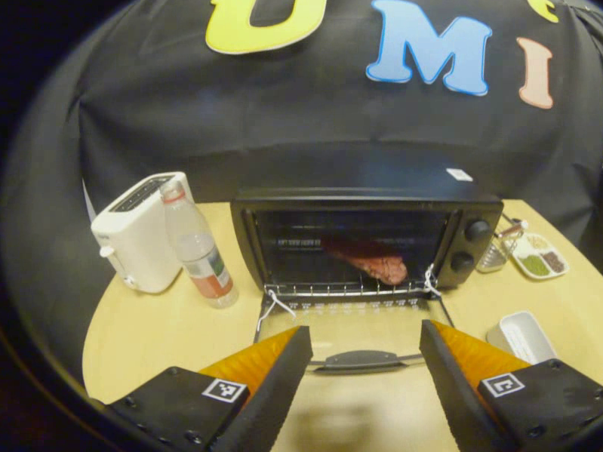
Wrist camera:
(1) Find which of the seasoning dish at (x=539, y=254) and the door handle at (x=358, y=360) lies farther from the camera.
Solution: The seasoning dish.
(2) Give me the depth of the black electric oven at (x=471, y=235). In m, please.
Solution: 0.261 m.
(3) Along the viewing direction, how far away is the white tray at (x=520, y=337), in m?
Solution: 0.210 m.
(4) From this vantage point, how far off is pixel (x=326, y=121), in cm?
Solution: 52.1 cm.
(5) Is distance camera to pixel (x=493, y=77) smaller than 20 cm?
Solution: No.
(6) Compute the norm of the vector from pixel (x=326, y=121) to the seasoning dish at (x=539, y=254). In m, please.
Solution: 0.617 m.
